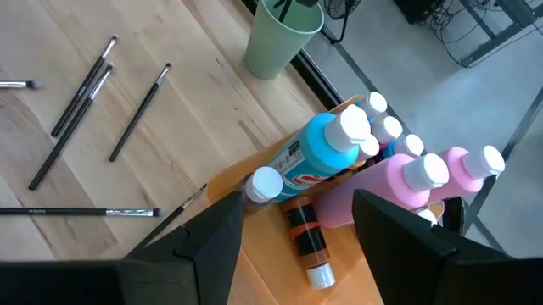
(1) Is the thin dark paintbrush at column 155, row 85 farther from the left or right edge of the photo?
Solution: right
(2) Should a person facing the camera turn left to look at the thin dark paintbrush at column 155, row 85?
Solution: no
